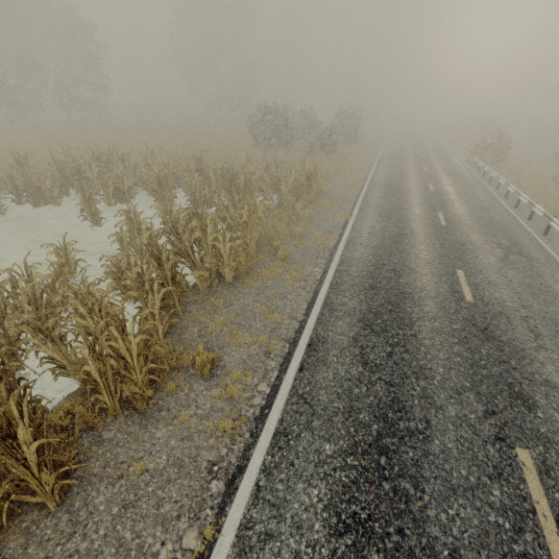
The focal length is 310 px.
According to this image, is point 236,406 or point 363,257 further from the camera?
point 363,257

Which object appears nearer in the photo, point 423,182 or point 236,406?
point 236,406

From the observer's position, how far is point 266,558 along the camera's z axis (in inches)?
135

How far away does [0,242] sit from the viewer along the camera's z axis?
11.1m

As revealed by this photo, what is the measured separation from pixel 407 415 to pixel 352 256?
5.72 metres

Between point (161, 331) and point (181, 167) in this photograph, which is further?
point (181, 167)

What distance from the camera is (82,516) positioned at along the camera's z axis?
149 inches

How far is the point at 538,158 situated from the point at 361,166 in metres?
22.6

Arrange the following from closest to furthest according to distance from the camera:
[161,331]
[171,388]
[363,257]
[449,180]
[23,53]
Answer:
[171,388]
[161,331]
[363,257]
[449,180]
[23,53]

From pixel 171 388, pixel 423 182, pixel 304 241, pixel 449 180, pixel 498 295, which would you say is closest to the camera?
pixel 171 388

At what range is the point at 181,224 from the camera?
27.2 feet

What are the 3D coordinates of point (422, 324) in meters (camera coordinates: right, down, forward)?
(3.24, 1.01, 7.04)

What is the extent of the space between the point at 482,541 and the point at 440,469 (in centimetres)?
81

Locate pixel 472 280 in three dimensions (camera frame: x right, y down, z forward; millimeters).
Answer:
(5519, 32, 8878)

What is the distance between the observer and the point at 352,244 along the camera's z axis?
10764mm

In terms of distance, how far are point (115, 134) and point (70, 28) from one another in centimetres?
1204

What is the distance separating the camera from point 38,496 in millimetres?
3830

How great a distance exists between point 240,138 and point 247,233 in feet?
80.8

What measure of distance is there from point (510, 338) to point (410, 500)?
4.68 meters

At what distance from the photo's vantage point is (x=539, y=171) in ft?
79.9

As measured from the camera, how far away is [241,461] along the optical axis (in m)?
4.40
